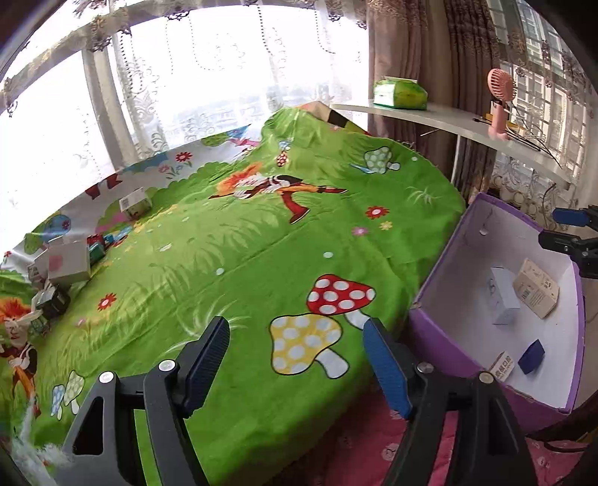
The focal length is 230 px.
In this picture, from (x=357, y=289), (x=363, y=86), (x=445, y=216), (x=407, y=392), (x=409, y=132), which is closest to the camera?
(x=407, y=392)

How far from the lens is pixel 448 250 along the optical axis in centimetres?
22.8

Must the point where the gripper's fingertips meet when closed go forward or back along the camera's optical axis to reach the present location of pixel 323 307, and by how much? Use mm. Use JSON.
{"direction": "forward", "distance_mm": 75}

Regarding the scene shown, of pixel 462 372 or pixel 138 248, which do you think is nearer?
pixel 462 372

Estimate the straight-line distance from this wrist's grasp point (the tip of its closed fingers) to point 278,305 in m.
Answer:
0.084

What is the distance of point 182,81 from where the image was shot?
43.6cm

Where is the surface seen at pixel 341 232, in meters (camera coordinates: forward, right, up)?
(0.276, 0.056, 0.031)

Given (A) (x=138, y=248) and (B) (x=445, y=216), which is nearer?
(B) (x=445, y=216)

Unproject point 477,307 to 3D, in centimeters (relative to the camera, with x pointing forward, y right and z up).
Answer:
(27.1, 28.5, -7.8)

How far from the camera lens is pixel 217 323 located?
10.0cm

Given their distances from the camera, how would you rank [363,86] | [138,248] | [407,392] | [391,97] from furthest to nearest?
[363,86], [391,97], [138,248], [407,392]

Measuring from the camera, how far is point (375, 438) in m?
0.150

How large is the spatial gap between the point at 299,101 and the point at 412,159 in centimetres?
49.3

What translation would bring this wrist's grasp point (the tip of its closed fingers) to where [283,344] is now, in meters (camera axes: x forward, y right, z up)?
(0.053, -0.010, -0.037)

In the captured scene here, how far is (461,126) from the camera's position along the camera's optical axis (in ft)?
1.151

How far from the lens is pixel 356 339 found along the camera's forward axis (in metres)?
0.177

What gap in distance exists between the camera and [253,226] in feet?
1.029

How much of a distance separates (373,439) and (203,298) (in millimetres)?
221

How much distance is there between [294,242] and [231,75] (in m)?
0.593

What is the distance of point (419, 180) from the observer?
33.8 centimetres

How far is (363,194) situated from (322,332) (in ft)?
0.767

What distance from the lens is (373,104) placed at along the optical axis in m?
0.528

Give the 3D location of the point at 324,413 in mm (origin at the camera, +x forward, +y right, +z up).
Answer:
(141, 21, -114)

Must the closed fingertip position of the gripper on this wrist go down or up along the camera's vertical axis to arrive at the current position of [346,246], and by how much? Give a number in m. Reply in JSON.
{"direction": "up", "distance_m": 0.048}

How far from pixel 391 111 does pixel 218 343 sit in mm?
601

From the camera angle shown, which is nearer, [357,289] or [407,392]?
[407,392]

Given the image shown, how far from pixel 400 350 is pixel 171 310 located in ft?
0.745
